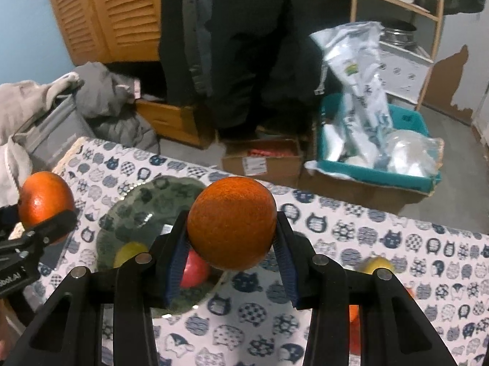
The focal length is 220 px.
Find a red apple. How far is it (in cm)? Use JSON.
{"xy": [197, 271], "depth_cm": 28.3}
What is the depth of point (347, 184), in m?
0.48
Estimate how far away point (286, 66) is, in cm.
54.1
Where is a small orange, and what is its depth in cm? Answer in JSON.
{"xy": [232, 222], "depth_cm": 9.1}
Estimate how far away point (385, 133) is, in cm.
46.0
